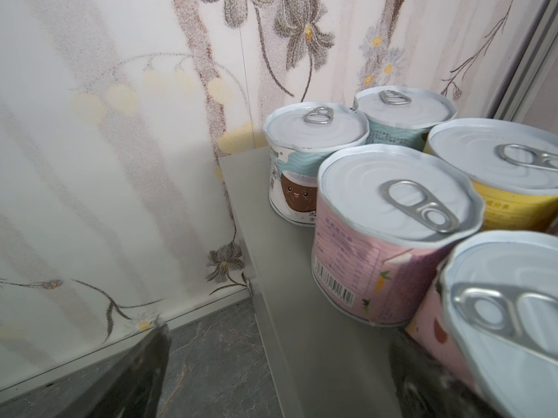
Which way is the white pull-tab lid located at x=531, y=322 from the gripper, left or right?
Right.

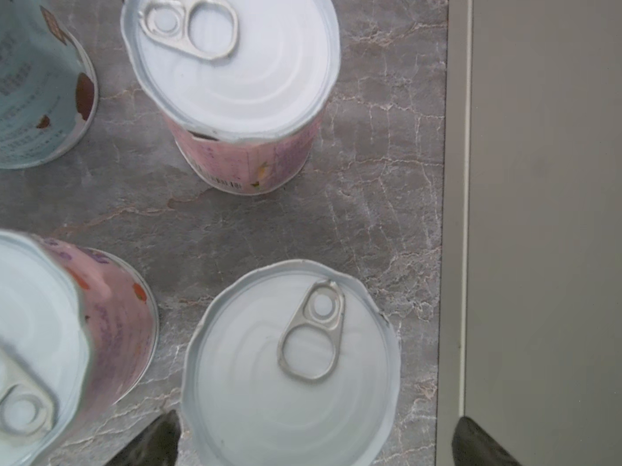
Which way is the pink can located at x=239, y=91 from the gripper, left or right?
Left.

